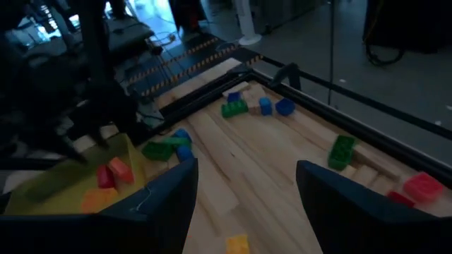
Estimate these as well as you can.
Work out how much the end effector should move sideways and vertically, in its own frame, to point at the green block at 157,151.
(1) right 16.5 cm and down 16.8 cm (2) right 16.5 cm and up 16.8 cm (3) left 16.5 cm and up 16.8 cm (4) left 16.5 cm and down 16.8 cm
4
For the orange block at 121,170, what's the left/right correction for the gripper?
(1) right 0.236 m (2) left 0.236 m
2
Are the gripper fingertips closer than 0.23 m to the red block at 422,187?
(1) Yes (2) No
2
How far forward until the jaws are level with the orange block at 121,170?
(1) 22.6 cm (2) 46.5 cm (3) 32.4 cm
3
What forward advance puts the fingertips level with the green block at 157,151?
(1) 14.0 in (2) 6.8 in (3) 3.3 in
1
